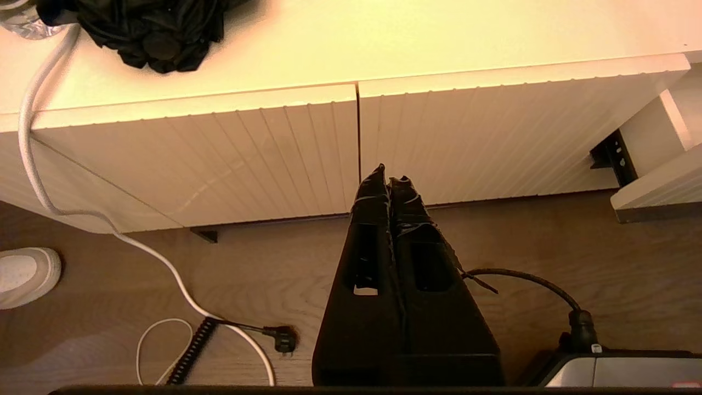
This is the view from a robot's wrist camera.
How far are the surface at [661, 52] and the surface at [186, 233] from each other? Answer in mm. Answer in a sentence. I'd say 790 mm.
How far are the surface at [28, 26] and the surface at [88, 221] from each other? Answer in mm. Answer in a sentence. I'd say 277 mm.
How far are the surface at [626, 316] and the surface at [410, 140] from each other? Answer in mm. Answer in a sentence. I'd say 585 mm.
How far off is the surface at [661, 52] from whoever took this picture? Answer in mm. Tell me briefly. 333 mm, roughly.
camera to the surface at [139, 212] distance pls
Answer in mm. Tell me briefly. Maybe 531 mm.
